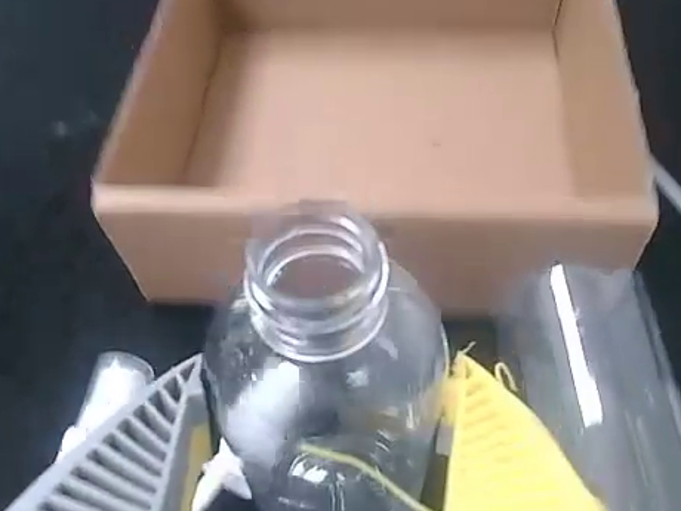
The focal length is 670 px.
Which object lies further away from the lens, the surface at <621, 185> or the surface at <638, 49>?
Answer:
the surface at <638, 49>
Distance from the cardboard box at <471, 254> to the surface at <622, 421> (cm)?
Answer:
6.0 centimetres
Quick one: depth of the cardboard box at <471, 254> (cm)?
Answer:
19.6 centimetres
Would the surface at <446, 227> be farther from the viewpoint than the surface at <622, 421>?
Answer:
yes
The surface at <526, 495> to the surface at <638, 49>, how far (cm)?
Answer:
26.9 centimetres
